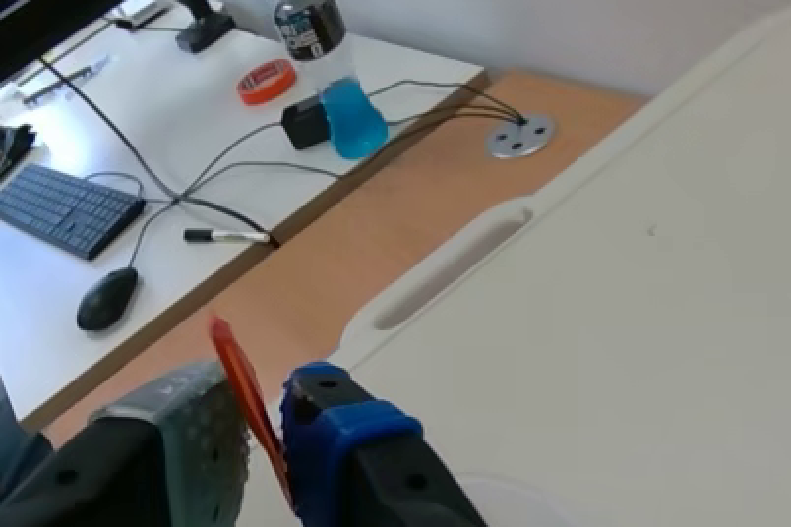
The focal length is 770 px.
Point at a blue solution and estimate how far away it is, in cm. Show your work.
Location: (359, 130)
Edges: (334, 83), (370, 155)
Apparent span = √((370 - 334)² + (155 - 83)²) = 80 px
Actual span ≈ 9.3 cm
Distance from the camera = focal length × actual span / apparent span = 770 × 9.3 / 80 = 89.5 cm
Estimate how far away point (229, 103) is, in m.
1.19
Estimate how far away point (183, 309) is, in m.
0.88
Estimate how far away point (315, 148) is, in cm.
97.9
